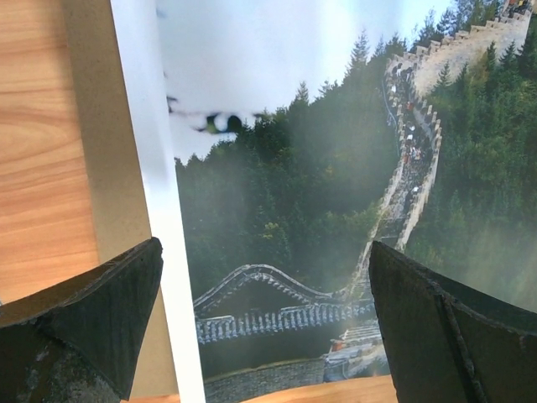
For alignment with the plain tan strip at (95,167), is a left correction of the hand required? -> yes
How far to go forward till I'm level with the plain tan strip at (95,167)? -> 4.0 centimetres
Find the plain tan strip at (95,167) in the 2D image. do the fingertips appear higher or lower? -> lower
